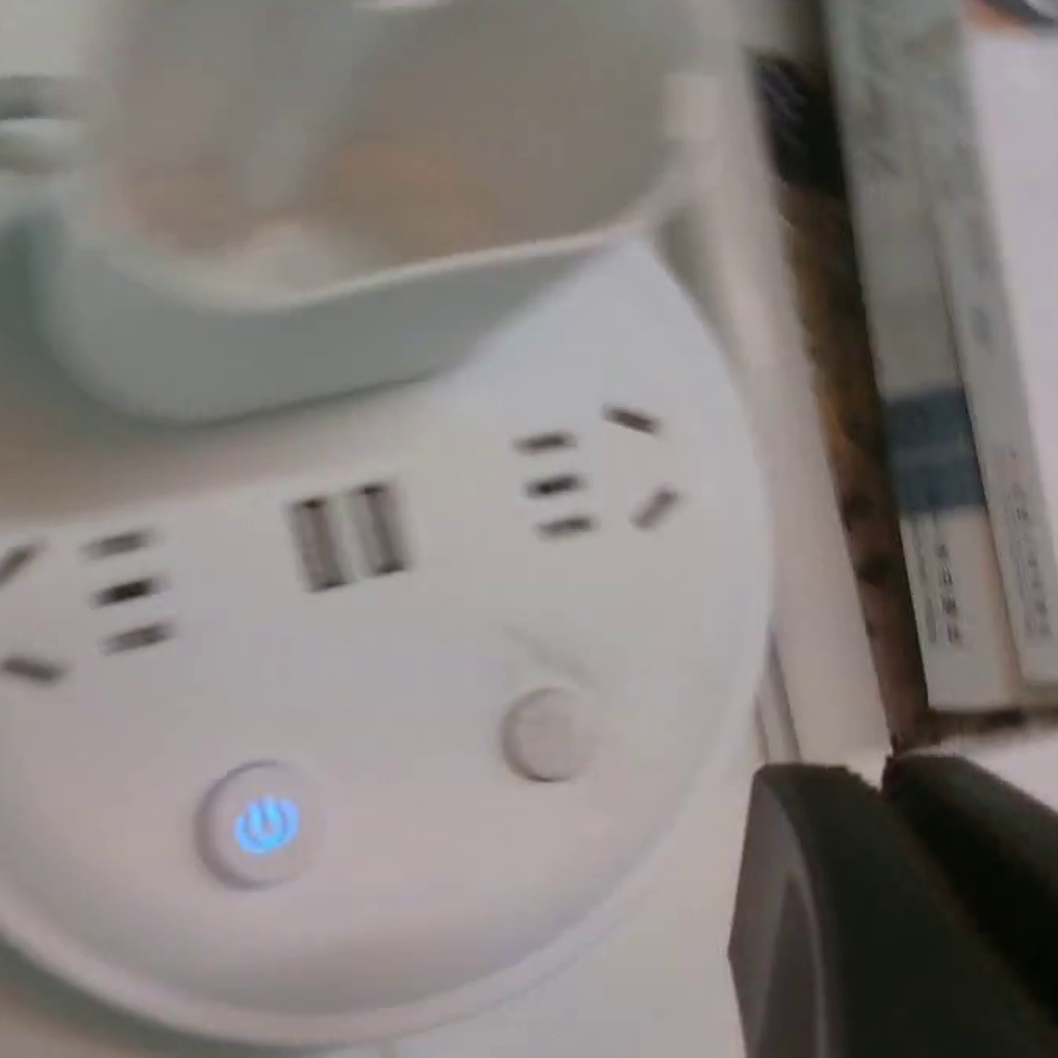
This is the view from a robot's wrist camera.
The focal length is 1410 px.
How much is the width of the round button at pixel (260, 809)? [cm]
For the round button at pixel (260, 809), the width is 1.6 cm.
